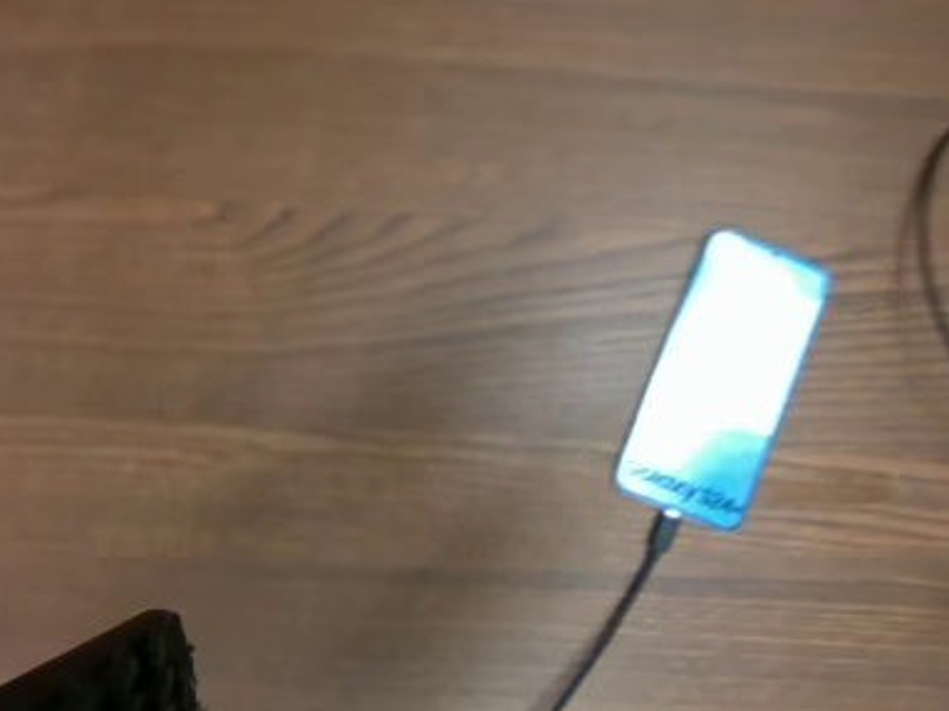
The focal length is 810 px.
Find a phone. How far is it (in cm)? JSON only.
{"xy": [722, 380], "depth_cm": 44.9}
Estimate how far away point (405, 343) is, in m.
0.442
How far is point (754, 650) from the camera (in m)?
0.450
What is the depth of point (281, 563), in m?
0.428
